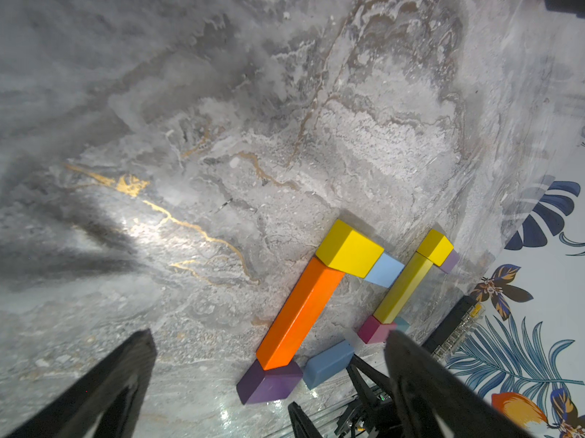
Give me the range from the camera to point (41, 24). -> 57 millimeters
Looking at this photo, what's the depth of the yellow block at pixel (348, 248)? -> 178 millimeters
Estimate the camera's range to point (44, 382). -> 104 millimeters
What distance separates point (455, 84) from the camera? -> 191 millimeters
